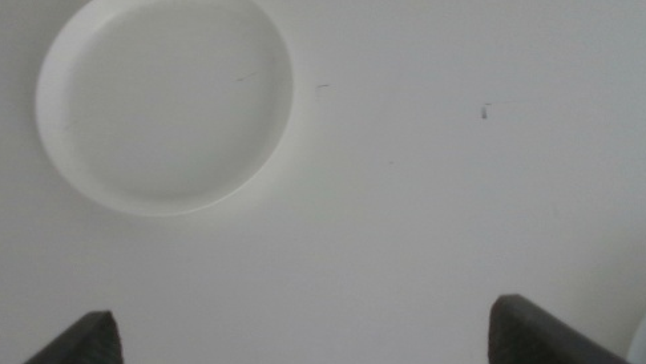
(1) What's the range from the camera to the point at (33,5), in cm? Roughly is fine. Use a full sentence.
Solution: The camera is separated from the point at (33,5) by 48 centimeters.
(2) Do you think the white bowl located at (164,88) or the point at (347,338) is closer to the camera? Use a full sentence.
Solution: Of the white bowl located at (164,88) and the point at (347,338), the shallower in depth is the point at (347,338).
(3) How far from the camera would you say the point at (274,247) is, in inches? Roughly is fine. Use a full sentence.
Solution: Seen from the camera, the point at (274,247) lies at a depth of 16 inches.
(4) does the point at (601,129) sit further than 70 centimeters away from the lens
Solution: no
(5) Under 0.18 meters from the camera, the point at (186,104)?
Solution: no
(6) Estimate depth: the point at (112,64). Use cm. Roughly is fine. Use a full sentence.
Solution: In this image, the depth of the point at (112,64) is roughly 45 centimeters.
